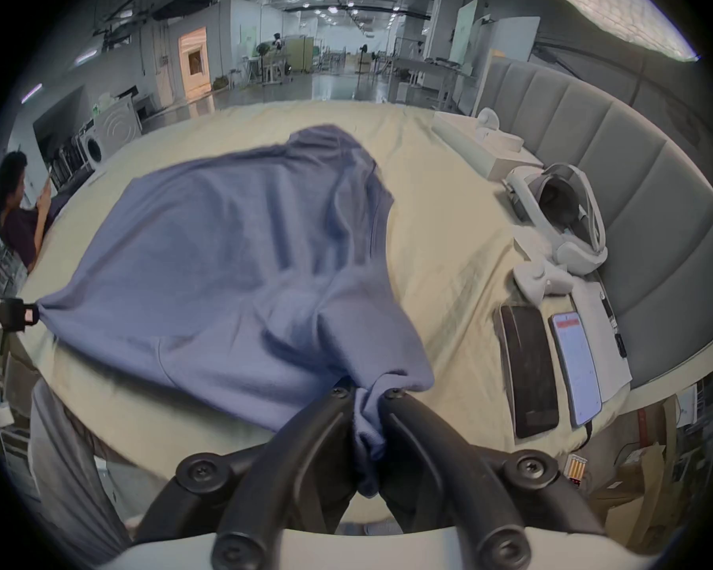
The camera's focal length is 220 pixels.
The z-distance from the camera to the spot at (214, 152) is 421 mm.
The distance between the lens and the spot at (492, 333) is 219 mm.
In this image, the depth of the spot at (552, 242) is roughly 282 mm.
Seen from the camera, the spot at (388, 255) lies at a depth of 271 mm.
The depth of the spot at (472, 106) is 2349 mm.
Going straight from the spot at (388, 255) to the spot at (492, 333) covers 154 mm.
Measured from the camera, the spot at (236, 298) is 221 mm away.
